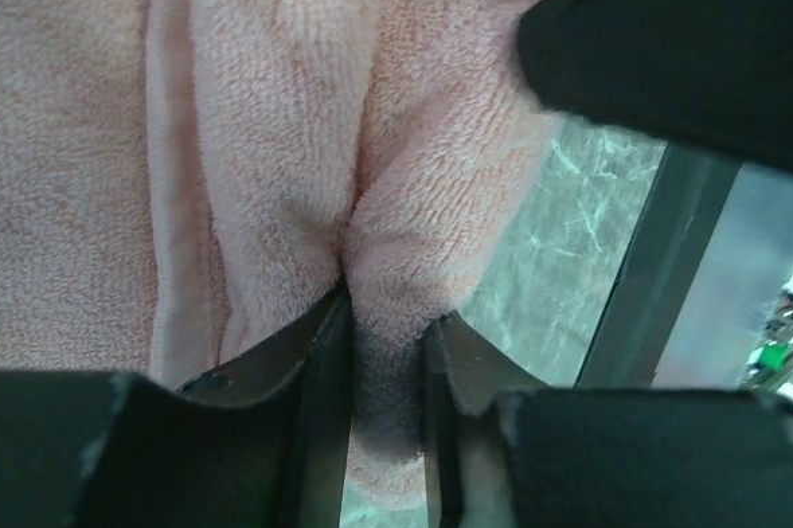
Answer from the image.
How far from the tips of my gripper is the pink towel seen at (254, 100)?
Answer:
7.1 cm from the fingertips.
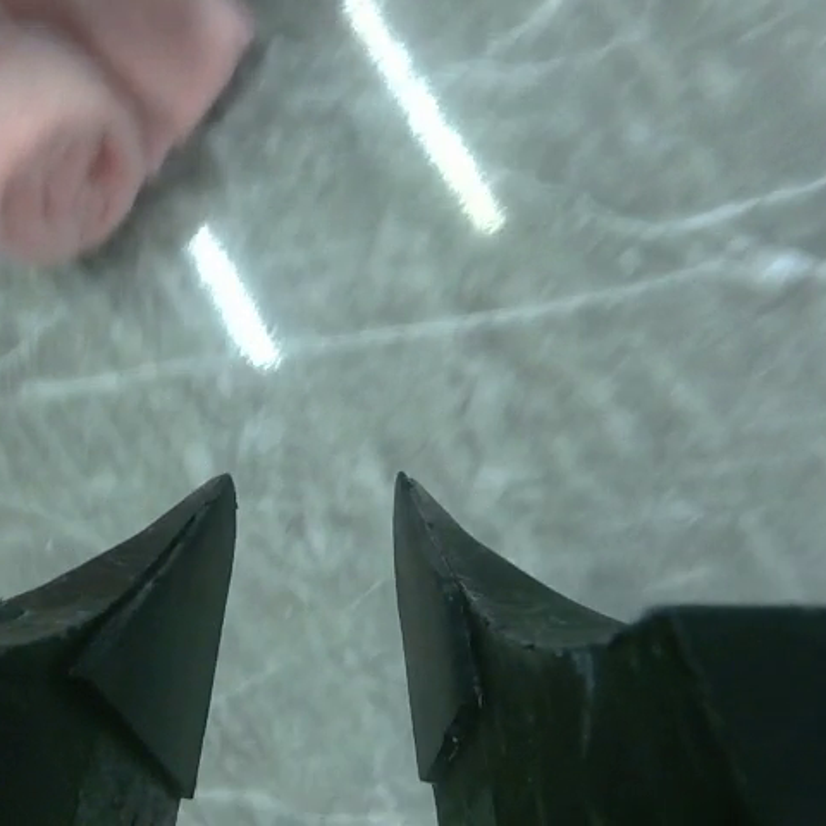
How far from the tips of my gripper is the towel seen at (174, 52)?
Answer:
24.1 cm from the fingertips.
